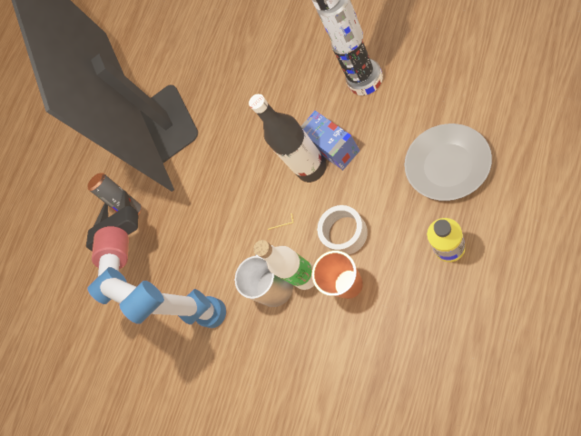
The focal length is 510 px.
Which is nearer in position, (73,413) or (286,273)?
(286,273)

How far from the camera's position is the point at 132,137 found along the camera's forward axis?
1.131 metres

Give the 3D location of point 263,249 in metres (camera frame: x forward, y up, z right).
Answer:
(0.914, -0.056, -0.048)

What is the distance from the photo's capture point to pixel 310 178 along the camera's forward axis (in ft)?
3.835

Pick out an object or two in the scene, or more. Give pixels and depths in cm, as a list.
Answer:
- plate [448,162]: 107.7 cm
- bottle [286,264]: 97.1 cm
- cup [337,275]: 108.1 cm
- can [342,26]: 100.0 cm

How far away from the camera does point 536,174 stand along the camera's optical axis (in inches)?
39.57

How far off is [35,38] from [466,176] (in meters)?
0.894

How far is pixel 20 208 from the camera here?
5.031ft

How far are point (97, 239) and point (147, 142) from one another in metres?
0.262

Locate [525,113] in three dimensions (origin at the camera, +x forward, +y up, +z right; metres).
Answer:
(1.053, 0.216, 0.485)

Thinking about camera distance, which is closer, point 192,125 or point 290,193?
point 290,193

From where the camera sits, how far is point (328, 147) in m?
1.110

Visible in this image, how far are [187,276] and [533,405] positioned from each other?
77.7 centimetres

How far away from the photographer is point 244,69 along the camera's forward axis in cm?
137.8

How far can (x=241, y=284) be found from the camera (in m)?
1.073

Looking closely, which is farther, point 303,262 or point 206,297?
point 206,297

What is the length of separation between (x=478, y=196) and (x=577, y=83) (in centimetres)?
30.5

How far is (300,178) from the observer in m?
1.188
